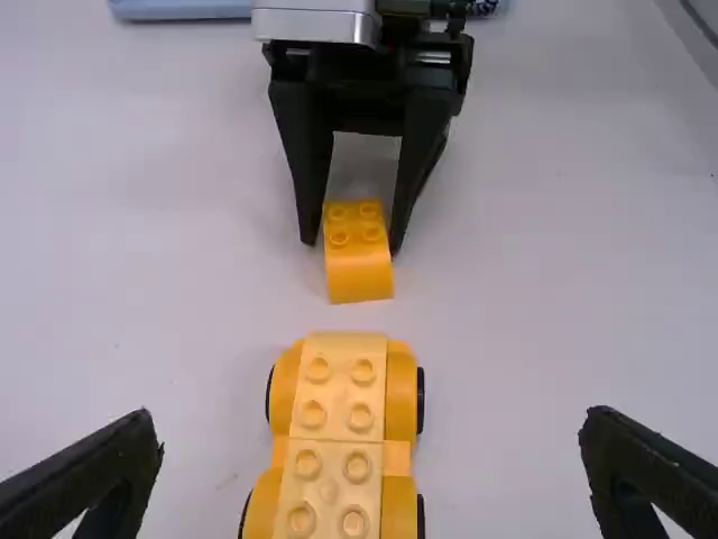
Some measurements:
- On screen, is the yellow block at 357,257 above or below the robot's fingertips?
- above
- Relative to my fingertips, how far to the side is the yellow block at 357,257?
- left: 0.6 centimeters
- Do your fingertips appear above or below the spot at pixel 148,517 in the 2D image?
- above
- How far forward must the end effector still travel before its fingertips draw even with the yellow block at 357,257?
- 12.4 centimeters
